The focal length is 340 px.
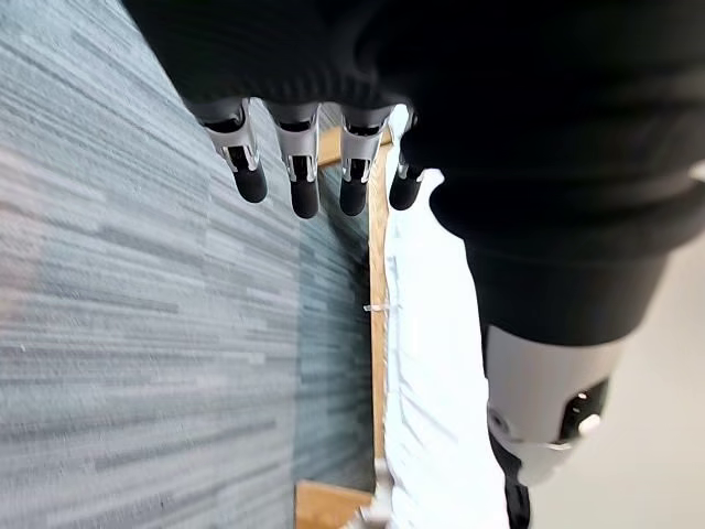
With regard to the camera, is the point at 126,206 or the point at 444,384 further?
the point at 444,384

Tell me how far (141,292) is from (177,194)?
25.0 cm

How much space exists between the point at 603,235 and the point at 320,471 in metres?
1.31

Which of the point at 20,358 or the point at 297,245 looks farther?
the point at 297,245

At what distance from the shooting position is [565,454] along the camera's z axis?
4.82 inches

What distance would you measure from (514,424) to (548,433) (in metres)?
0.01

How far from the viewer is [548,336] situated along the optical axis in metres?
0.08

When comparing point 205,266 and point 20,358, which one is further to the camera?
point 205,266

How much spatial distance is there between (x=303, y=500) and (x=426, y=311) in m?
0.67

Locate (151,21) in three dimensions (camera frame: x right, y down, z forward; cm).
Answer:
(-4.2, -5.2, 6.9)

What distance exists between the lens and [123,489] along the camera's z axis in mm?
649

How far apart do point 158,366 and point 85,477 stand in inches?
8.54

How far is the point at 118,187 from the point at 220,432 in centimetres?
59.7

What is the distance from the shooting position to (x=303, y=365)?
3.843 feet

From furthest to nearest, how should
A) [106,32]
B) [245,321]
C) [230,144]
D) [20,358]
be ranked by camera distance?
1. [245,321]
2. [106,32]
3. [20,358]
4. [230,144]

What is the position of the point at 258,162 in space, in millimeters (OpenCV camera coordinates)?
(-43, -51, 145)

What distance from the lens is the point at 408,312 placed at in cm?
100.1

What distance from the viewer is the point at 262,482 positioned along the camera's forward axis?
0.95m

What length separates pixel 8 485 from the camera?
505 mm

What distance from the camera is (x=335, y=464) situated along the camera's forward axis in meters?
1.27

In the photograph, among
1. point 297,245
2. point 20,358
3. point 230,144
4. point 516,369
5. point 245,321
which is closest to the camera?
point 516,369

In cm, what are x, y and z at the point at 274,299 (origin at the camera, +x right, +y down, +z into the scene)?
(-26.6, 4.7, 107.5)

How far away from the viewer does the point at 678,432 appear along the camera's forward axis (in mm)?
1014
